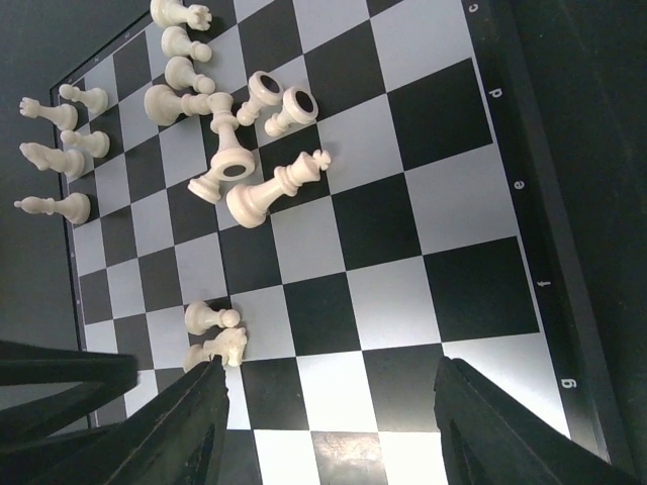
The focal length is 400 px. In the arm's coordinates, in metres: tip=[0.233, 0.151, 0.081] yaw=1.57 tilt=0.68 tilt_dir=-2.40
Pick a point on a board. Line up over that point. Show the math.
Board: pixel (396, 265)
Spot straight below the gripper: (405, 337)
Error right in the picture ≈ -0.003 m
Error up in the picture ≈ 0.027 m
Picture right, in the arm's axes = (cos(yaw), sin(yaw)) = (cos(1.57), sin(1.57)) = (0.001, 1.000)
Picture up, in the arm's axes = (-sin(yaw), cos(yaw)) = (-1.000, 0.001)
Move = error right * picture right + error up * picture up = -0.003 * (0.001, 1.000) + 0.027 * (-1.000, 0.001) = (-0.027, -0.003) m
Target = tip + move = (0.233, 0.151) + (-0.027, -0.003) = (0.206, 0.148) m
Length of the move = sqrt((-0.027)^2 + (-0.003)^2) = 0.027 m
Lined up to begin with (within 0.02 m)? 0.027 >= 0.02, so no
